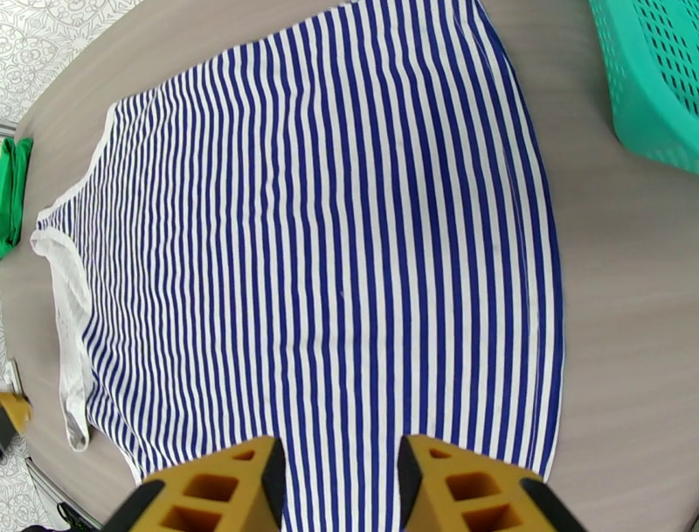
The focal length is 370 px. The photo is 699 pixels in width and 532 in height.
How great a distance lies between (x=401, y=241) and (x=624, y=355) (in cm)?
14.5

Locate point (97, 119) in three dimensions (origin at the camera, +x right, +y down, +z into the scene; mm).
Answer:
(-280, -167, 305)

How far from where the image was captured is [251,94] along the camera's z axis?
230 millimetres

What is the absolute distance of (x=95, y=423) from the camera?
0.973ft

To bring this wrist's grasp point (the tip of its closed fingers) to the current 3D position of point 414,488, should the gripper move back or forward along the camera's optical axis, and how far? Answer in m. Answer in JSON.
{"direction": "back", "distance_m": 0.018}

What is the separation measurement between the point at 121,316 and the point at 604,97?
0.397 meters

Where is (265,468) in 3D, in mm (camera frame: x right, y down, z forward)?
(-18, 44, 71)

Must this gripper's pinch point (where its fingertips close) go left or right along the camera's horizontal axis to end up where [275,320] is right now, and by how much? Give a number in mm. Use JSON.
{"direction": "left", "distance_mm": 47}

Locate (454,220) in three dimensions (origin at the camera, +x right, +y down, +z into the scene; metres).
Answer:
(0.055, -0.026, 0.186)

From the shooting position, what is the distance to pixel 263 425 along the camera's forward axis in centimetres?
22.3

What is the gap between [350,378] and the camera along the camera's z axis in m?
0.203

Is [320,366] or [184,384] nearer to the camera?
[320,366]

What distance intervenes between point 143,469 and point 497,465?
34.6cm

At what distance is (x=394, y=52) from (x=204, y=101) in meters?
0.148

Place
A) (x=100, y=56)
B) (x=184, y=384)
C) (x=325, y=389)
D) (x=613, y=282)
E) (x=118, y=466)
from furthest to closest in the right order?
1. (x=100, y=56)
2. (x=118, y=466)
3. (x=184, y=384)
4. (x=325, y=389)
5. (x=613, y=282)

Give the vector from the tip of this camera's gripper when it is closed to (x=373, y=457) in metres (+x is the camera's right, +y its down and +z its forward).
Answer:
(0.013, 0.063, 0.109)

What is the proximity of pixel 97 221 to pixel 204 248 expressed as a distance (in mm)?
158

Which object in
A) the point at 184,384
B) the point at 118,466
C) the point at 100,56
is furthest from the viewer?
the point at 100,56

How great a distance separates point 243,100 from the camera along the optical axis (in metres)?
0.232

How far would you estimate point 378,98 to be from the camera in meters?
0.201

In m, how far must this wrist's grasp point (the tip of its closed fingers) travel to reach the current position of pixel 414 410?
0.111

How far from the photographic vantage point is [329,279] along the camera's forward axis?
209mm

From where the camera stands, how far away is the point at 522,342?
17.3 cm

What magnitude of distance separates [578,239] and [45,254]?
537mm

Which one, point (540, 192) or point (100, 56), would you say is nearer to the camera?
point (540, 192)

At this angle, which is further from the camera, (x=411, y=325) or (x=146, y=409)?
(x=146, y=409)

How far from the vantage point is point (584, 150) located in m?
0.162
